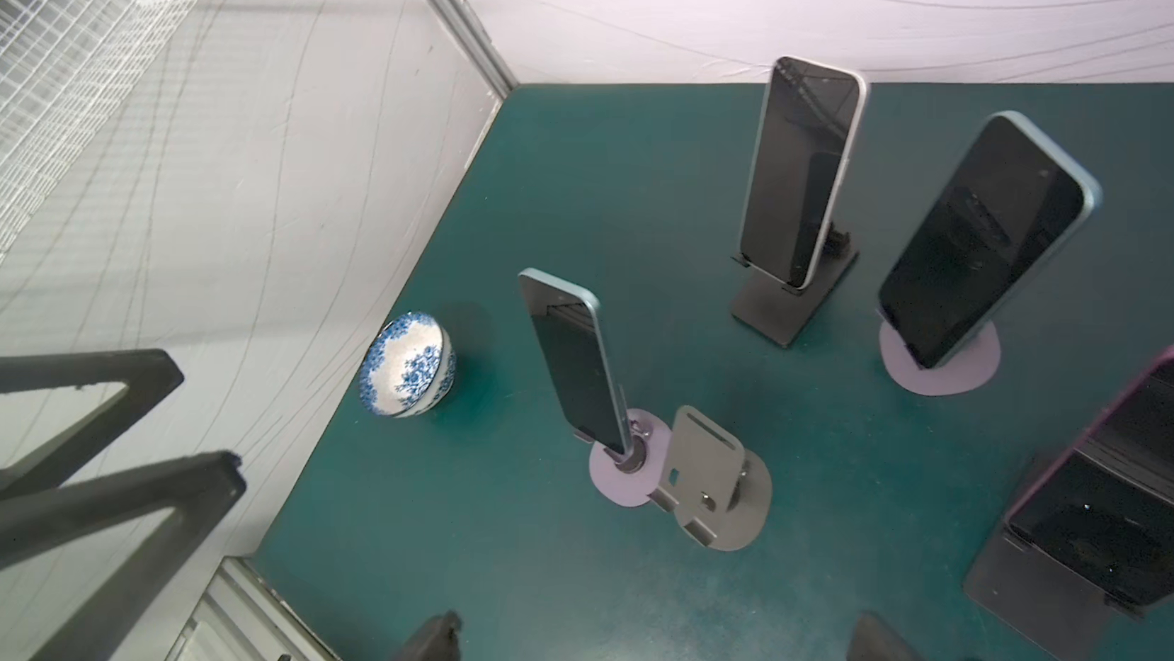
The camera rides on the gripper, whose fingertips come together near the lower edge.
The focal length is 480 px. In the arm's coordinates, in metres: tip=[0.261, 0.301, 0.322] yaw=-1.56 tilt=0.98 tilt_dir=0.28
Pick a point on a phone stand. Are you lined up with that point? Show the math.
Phone stand: pixel (716, 477)
Where the gripper would land if lowered straight down: (803, 625)
Gap right in the image ≈ -0.037 m
Gap up in the image ≈ 0.086 m
Image right, in the arm's axes = (cos(yaw), sin(yaw)) = (cos(-1.56), sin(-1.56)) = (0.011, -1.000)
Image up, in the arm's axes = (-sin(yaw), cos(yaw)) = (1.000, 0.011)
Move = gap right × image right + gap up × image up = -0.037 × (0.011, -1.000) + 0.086 × (1.000, 0.011) = (0.086, 0.038) m
Target = tip + move = (0.261, 0.301) + (0.086, 0.038) = (0.347, 0.339) m
Length of the move = √(0.086² + 0.038²) = 0.094 m
Lined up (within 0.02 m)? 0.094 ≥ 0.02, so no
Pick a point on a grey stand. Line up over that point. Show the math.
Grey stand: pixel (1018, 584)
Where the gripper would land if lowered straight down: (803, 625)
Gap right in the image ≈ 0.139 m
Gap up in the image ≈ 0.021 m
Image right, in the arm's axes = (cos(yaw), sin(yaw)) = (cos(-1.56), sin(-1.56)) = (0.011, -1.000)
Image up, in the arm's axes = (-sin(yaw), cos(yaw)) = (1.000, 0.011)
Move = gap right × image right + gap up × image up = 0.139 × (0.011, -1.000) + 0.021 × (1.000, 0.011) = (0.023, -0.139) m
Target = tip + move = (0.261, 0.301) + (0.023, -0.139) = (0.284, 0.162) m
Length of the move = √(0.023² + (-0.139)²) = 0.141 m
Lined up before the move (within 0.02 m)? 0.141 ≥ 0.02, so no
